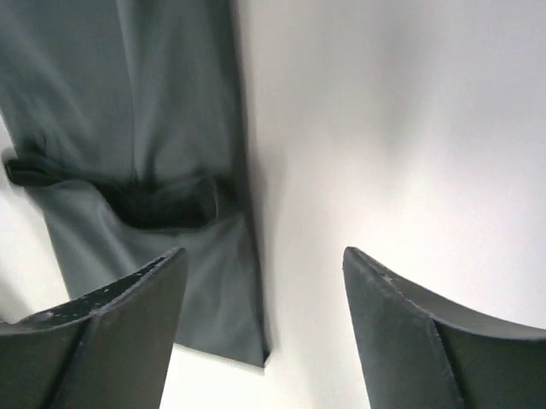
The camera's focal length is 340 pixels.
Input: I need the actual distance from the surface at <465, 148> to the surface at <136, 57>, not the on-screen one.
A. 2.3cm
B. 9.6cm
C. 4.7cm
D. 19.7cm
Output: D
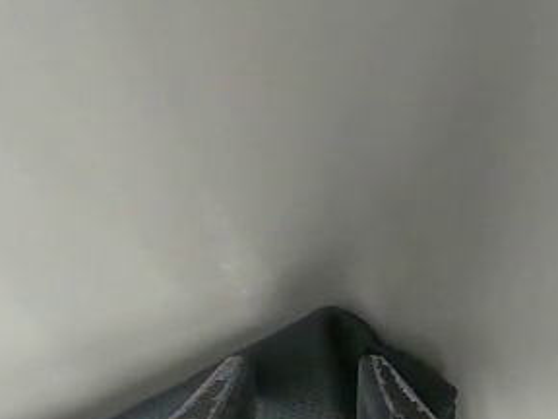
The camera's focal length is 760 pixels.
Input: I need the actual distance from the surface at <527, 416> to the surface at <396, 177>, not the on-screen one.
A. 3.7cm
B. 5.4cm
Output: B
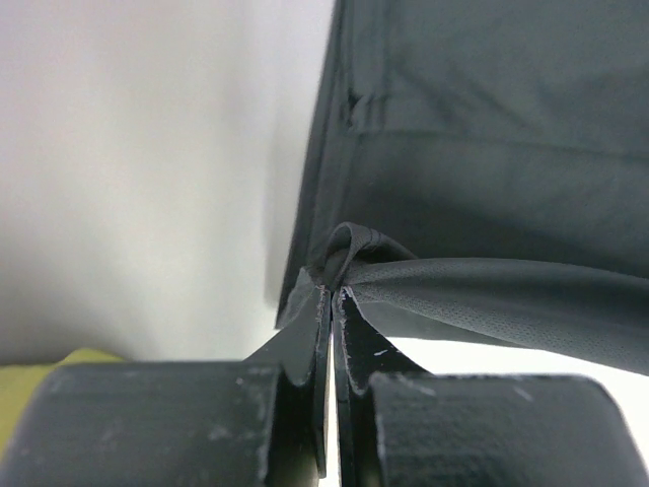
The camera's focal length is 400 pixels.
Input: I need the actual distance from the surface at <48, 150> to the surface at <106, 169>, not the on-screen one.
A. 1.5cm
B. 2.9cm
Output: B
